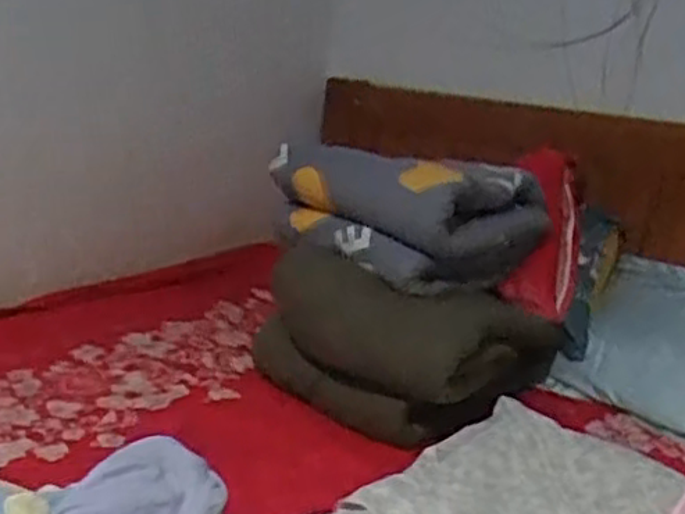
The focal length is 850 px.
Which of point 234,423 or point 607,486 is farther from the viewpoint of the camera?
point 234,423

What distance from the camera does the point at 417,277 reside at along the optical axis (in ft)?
5.159

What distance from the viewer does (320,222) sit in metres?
1.725

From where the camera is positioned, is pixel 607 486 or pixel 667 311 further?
pixel 667 311

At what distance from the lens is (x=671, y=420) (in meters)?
1.639

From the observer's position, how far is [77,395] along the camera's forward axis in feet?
5.302

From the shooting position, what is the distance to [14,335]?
1825 millimetres

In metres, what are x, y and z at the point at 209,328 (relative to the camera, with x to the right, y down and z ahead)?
(-0.306, 0.164, 1.930)

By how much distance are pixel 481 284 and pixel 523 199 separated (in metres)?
0.195

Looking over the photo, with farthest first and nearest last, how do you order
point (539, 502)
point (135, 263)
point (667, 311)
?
1. point (135, 263)
2. point (667, 311)
3. point (539, 502)

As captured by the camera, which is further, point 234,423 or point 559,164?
point 559,164

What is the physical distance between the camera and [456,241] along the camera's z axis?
5.142 feet

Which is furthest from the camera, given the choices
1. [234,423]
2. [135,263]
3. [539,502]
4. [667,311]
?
[135,263]

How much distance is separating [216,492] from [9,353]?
3.376 feet

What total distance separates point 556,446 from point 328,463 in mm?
392

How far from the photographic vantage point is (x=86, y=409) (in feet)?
5.194

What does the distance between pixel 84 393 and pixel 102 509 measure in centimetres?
83.7

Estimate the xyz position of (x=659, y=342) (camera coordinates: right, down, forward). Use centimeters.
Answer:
(64.2, 17.3, 173.5)

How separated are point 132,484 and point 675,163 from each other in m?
1.441

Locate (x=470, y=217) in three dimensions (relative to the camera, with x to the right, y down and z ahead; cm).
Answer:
(23.9, -7.4, 159.1)

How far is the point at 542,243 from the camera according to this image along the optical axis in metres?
1.824

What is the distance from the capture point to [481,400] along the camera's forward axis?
5.129 feet

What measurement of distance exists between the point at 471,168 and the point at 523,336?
0.337 metres
